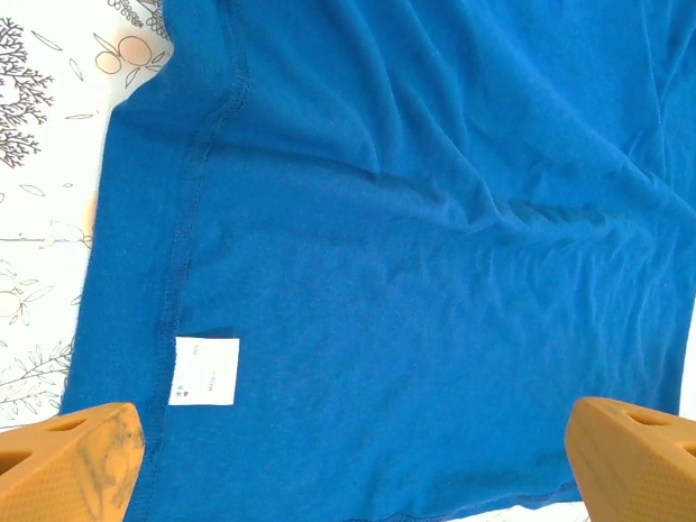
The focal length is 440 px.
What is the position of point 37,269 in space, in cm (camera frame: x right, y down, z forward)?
(-11.7, 0.3, 16.3)

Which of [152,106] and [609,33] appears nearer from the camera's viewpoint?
[152,106]

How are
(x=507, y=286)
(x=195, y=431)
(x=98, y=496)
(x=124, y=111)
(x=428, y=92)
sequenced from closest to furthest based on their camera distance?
(x=98, y=496), (x=124, y=111), (x=195, y=431), (x=428, y=92), (x=507, y=286)

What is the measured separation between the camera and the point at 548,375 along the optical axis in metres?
0.316

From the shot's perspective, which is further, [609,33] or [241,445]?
[609,33]

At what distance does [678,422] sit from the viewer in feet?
0.254

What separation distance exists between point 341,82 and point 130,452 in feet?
0.569

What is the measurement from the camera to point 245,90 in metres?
0.178

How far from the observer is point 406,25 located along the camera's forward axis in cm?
21.3

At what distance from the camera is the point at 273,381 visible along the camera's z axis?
21.4 cm

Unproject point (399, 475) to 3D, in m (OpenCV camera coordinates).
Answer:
(0.030, 0.127, 0.261)

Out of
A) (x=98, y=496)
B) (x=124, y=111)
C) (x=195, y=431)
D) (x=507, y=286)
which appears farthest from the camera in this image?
(x=507, y=286)

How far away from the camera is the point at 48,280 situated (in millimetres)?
166

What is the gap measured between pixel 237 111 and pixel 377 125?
0.071m

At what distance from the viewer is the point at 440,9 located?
0.220m

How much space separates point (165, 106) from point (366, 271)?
12.0 cm

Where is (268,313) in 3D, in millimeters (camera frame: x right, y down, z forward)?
(-37, 25, 208)

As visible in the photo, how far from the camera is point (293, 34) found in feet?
0.631

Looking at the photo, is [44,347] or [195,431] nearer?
[44,347]

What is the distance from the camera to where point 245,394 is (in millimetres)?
208

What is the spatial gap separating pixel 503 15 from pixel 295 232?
0.581 ft

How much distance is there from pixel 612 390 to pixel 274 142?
0.337m

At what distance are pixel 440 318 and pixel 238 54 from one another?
0.569ft
